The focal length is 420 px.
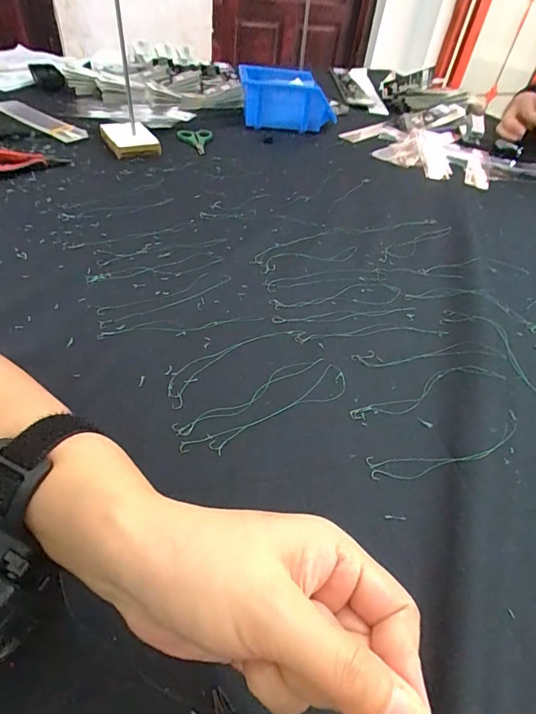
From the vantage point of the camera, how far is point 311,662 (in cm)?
13.3

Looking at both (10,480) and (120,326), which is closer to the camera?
(10,480)

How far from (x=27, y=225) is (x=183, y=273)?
20.1 cm

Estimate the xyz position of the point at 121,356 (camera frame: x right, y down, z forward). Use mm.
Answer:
(-125, 0, 355)

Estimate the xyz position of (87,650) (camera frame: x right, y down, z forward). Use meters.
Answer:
(-0.095, 0.154, 0.216)

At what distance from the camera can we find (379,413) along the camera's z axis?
0.347 m

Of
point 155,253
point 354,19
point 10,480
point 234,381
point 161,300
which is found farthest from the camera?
point 354,19

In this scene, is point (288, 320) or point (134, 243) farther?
point (134, 243)

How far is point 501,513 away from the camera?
0.948 ft

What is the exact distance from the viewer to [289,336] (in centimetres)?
40.1

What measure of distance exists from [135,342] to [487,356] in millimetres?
327

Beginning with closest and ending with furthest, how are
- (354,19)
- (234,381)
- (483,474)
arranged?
(483,474) → (234,381) → (354,19)

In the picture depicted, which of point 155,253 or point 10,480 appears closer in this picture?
point 10,480

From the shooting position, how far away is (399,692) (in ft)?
0.447

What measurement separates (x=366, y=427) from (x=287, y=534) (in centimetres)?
18.3

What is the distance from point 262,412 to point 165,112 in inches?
27.91

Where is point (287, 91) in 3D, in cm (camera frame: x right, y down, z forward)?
(3.5, -48.9, 77.3)

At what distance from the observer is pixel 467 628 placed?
23.9 centimetres

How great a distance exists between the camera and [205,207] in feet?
1.834

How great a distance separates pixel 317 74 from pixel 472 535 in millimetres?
2454

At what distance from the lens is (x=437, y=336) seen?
42.1 centimetres

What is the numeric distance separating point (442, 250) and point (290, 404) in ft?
1.096

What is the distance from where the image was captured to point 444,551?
0.271 meters
